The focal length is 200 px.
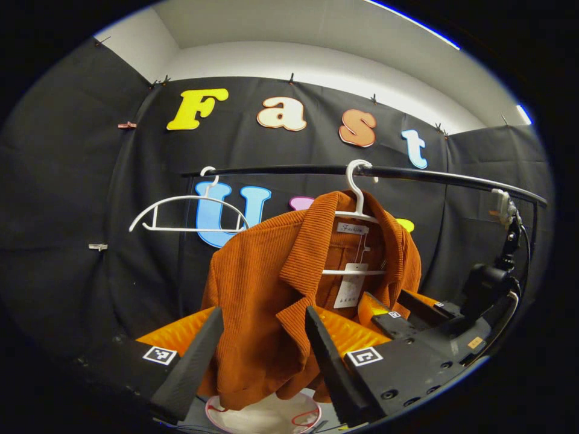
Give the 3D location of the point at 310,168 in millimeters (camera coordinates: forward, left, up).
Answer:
(309, -37, 91)

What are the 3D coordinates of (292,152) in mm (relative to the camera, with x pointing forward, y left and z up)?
(785, -17, 315)

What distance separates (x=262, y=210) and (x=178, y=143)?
551 millimetres

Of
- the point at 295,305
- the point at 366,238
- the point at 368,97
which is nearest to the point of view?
the point at 295,305

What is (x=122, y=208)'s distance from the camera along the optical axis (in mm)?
711

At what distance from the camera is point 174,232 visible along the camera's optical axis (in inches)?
29.39

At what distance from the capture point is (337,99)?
0.824m

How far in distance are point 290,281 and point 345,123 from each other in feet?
2.921

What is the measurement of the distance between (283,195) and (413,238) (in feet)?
2.066

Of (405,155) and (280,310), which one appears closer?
(280,310)

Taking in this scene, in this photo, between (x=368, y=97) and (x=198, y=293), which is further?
(x=368, y=97)

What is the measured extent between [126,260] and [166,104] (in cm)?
100.9

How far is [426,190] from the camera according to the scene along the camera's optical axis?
69.4cm

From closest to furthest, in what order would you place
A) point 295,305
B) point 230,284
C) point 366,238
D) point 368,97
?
1. point 295,305
2. point 230,284
3. point 366,238
4. point 368,97

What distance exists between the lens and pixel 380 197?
31.09 inches

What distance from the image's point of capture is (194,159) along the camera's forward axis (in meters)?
0.751

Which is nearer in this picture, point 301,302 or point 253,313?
point 301,302

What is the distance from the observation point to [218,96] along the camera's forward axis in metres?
0.758

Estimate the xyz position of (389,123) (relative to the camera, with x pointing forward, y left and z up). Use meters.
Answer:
(0.820, -0.553, 0.564)

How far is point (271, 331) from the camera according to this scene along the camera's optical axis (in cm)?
23.3

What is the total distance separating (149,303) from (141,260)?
0.906 ft

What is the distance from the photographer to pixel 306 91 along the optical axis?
816 mm

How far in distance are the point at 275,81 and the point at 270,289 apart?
1.097 metres
